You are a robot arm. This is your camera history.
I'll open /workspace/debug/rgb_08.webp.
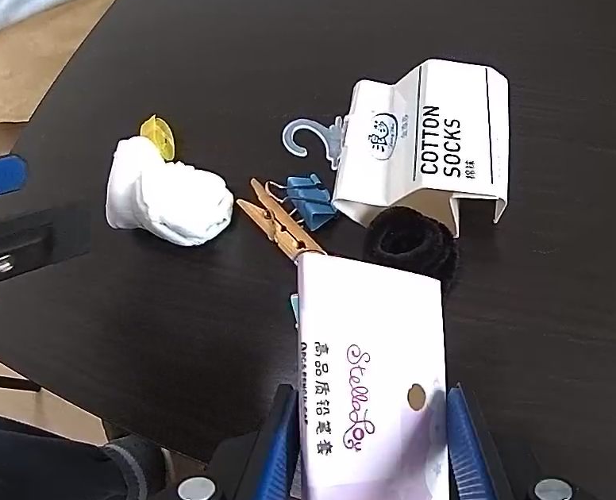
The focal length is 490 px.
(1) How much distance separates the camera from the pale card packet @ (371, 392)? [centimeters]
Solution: About 10.5 centimetres.
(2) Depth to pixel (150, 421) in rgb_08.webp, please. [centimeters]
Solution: Its depth is about 20.1 centimetres.
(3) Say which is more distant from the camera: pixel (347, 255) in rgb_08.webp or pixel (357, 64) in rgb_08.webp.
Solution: Probably pixel (357, 64) in rgb_08.webp.
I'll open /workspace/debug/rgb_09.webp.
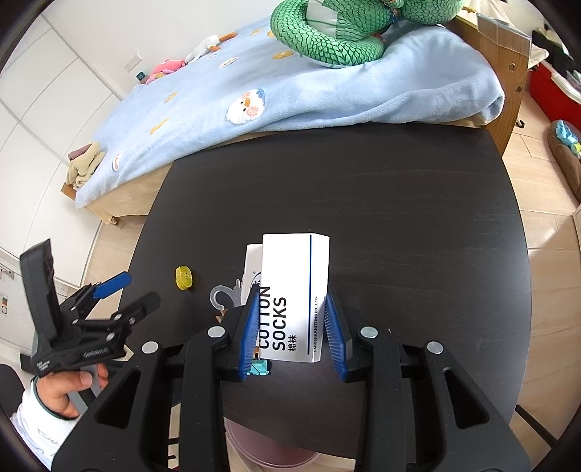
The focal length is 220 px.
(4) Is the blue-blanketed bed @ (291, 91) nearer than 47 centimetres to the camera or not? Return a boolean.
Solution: True
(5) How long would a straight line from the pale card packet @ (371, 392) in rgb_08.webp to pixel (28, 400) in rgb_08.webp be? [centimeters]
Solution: Somewhere around 84.8 centimetres.
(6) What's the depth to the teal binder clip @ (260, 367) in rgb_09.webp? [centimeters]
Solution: Its depth is about 18.2 centimetres.
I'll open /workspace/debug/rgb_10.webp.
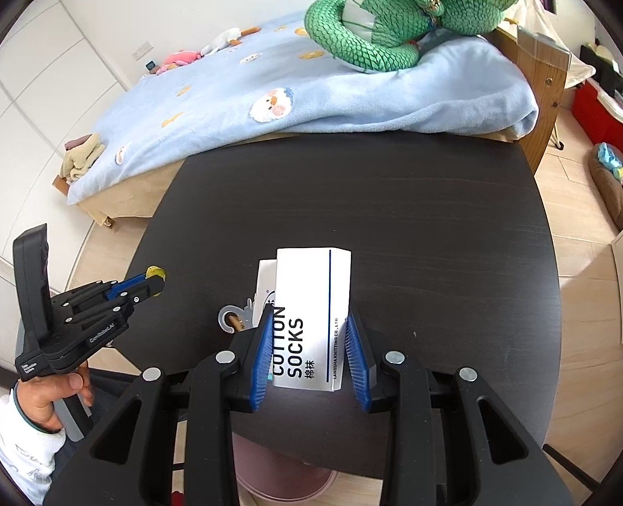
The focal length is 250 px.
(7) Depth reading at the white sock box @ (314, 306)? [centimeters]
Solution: The camera is 10.6 centimetres from the white sock box @ (314, 306).
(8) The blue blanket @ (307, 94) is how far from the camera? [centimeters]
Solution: Somewhere near 32.4 centimetres.
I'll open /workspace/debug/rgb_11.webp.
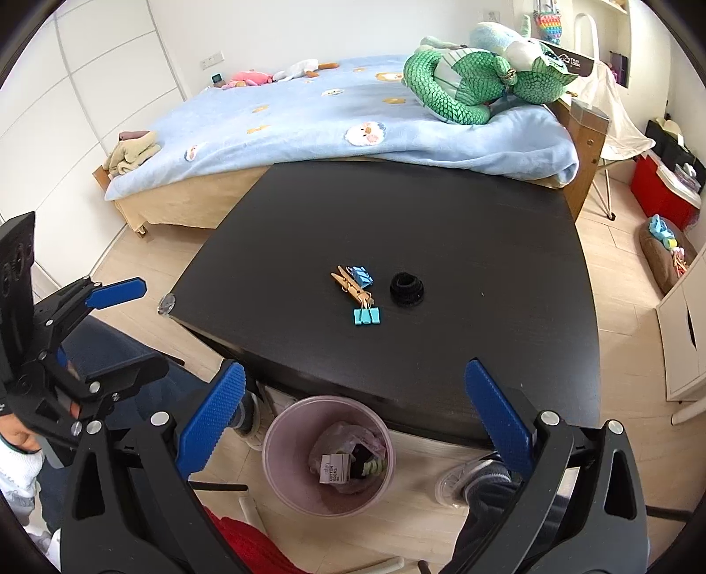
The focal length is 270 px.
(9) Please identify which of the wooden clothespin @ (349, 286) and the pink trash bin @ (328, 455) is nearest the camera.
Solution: the wooden clothespin
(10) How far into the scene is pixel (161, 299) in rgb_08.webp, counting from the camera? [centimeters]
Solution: Pixel (161, 299) in rgb_08.webp sits about 22.8 centimetres away.
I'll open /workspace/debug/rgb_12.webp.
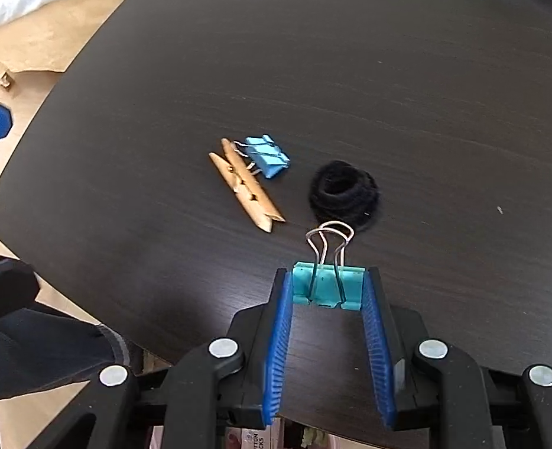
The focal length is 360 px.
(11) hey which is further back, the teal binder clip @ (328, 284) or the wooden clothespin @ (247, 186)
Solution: It's the wooden clothespin.
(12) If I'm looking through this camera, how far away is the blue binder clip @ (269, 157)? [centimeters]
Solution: The camera is 20.7 centimetres from the blue binder clip @ (269, 157).
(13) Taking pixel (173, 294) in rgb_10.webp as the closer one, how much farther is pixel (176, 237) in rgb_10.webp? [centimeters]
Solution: Approximately 4.8 centimetres.
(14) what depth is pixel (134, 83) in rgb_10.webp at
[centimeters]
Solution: The camera is 134.6 centimetres from pixel (134, 83) in rgb_10.webp.
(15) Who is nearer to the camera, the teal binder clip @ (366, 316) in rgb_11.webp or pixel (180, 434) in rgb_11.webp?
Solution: Pixel (180, 434) in rgb_11.webp is closest.
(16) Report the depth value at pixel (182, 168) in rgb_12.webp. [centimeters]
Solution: The depth is 23.3 centimetres.
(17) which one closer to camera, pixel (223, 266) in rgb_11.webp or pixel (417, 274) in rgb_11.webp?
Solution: It looks like pixel (417, 274) in rgb_11.webp is nearer.
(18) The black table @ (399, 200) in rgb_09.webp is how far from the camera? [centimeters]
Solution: It's 21.0 centimetres away.
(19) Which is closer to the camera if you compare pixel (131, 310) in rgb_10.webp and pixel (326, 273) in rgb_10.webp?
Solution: Pixel (326, 273) in rgb_10.webp.
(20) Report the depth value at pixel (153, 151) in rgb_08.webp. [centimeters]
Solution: Roughly 24.1 centimetres from the viewpoint.
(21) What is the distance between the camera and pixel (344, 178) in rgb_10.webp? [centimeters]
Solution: Approximately 28.5 centimetres.
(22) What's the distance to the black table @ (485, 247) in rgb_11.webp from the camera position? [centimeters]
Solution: It's roughly 31.2 centimetres from the lens.
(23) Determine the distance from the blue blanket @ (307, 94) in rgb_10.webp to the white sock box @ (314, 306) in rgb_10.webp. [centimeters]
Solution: That's roughly 34.5 centimetres.
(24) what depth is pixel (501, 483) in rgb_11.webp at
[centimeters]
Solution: Looks like 27.2 centimetres.
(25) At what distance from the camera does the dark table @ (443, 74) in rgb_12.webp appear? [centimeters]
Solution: The dark table @ (443, 74) in rgb_12.webp sits about 20.8 centimetres away.
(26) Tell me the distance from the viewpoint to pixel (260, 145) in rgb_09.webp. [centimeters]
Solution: Maybe 33.2 centimetres.
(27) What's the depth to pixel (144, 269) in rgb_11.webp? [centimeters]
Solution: 107.5 centimetres, roughly.
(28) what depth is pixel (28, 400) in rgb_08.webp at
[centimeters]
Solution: Close to 73.9 centimetres.
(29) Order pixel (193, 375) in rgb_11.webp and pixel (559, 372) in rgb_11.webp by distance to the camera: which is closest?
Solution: It's pixel (559, 372) in rgb_11.webp.
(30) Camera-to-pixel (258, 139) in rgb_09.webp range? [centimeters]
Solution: Looks like 34.1 centimetres.
